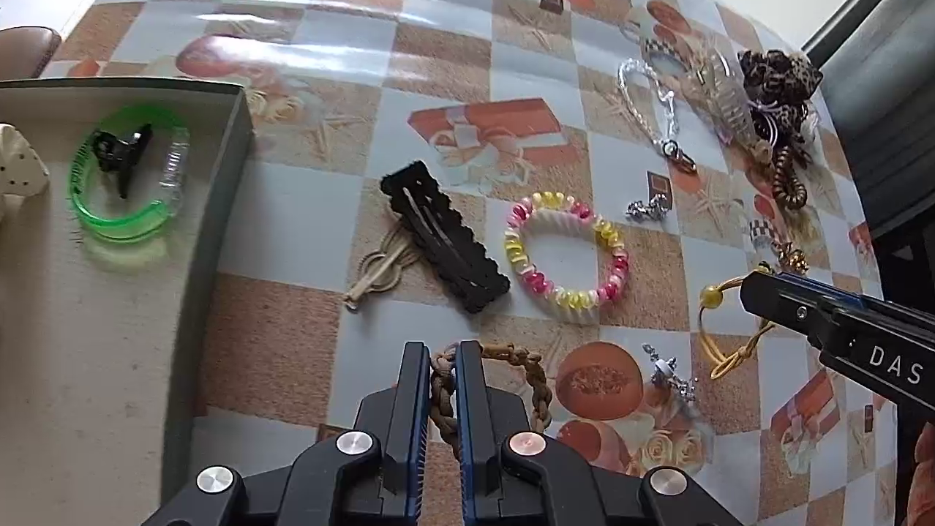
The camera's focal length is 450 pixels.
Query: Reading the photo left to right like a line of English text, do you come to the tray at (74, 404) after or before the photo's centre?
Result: Before.
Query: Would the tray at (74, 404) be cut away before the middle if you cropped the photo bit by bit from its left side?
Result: Yes.
